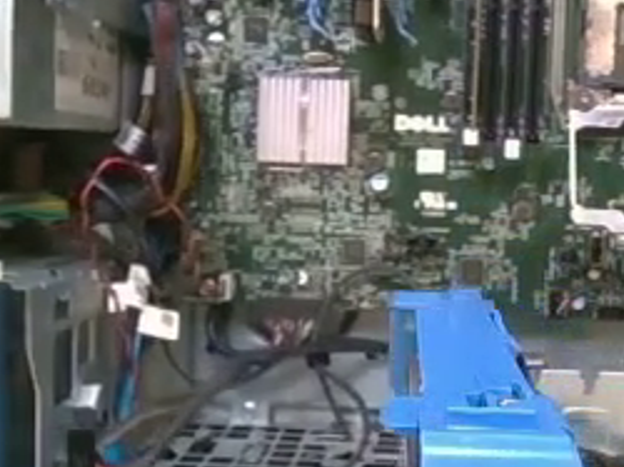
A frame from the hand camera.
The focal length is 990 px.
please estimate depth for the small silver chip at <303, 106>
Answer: Close to 0.483 meters.
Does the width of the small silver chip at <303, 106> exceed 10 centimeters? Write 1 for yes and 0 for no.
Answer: 0
